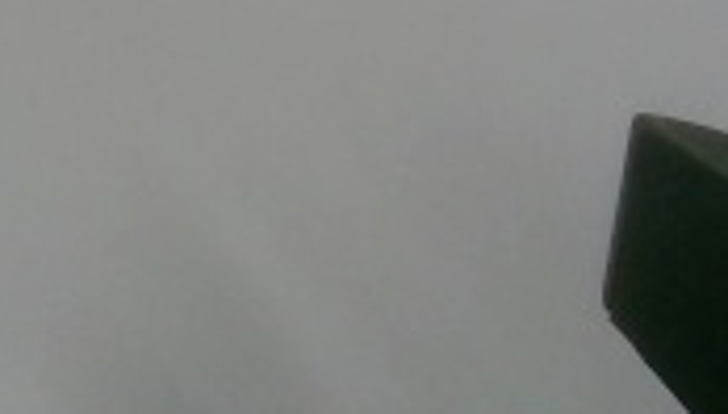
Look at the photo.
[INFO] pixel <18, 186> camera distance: 196 millimeters
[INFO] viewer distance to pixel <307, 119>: 220 millimeters
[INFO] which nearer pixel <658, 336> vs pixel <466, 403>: pixel <658, 336>
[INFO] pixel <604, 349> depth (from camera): 203 millimeters
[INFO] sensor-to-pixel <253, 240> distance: 201 millimeters
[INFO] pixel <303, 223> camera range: 205 millimeters
